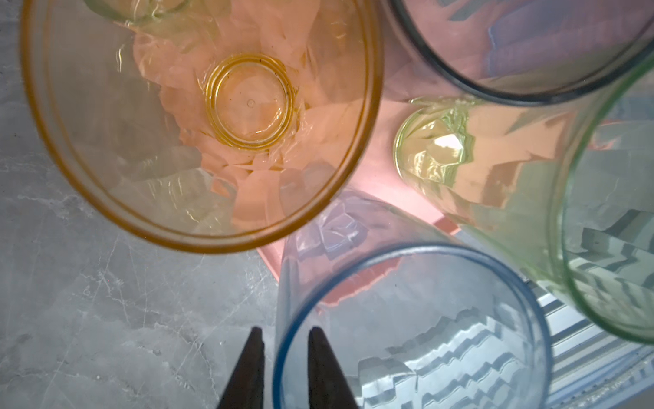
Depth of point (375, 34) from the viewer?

0.068m.

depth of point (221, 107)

0.190m.

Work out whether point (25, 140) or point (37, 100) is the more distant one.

Point (25, 140).

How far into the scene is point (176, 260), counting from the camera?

0.216m.

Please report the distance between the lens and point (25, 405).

0.223m.

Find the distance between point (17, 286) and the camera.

0.198m.

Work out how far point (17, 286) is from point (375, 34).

0.296m.

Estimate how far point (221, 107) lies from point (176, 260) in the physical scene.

0.115m.

